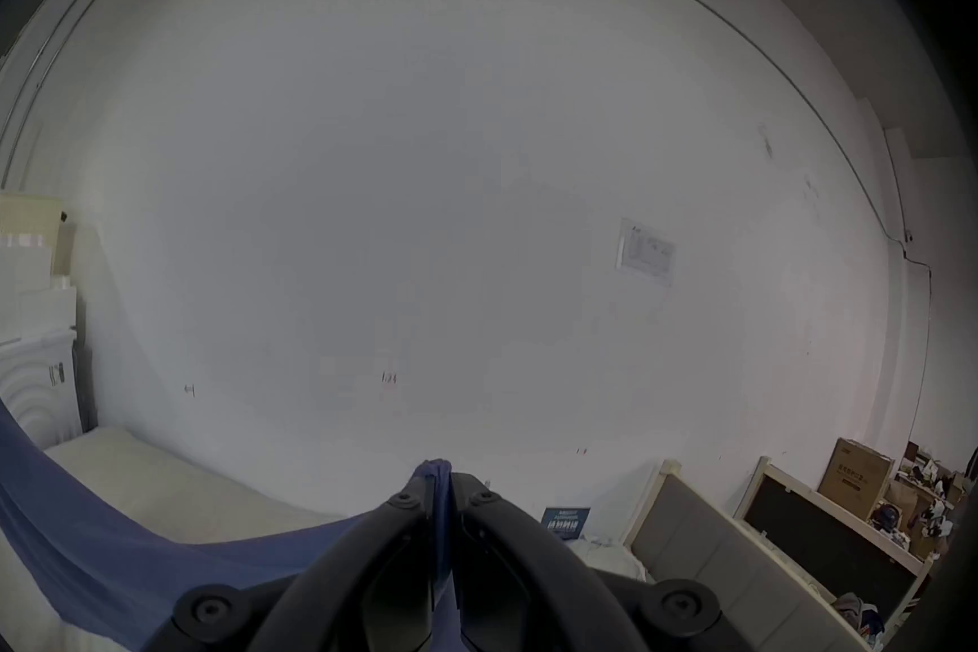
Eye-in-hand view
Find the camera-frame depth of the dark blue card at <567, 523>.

93.8 cm or so.

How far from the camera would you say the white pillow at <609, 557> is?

Depth: 79.1 cm.

